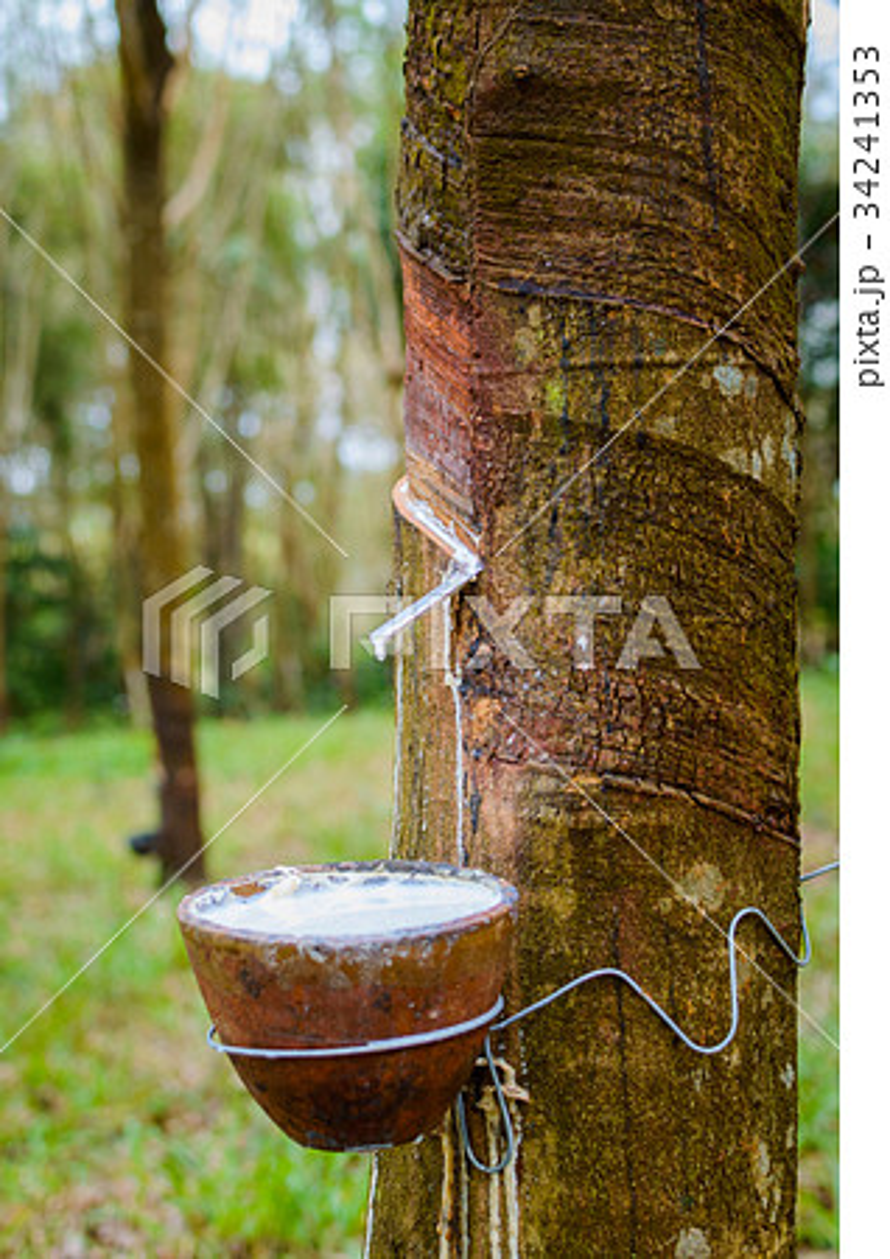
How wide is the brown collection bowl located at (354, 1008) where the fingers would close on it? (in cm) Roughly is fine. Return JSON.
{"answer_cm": 11}
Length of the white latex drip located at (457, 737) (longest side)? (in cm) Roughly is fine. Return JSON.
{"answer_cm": 12}
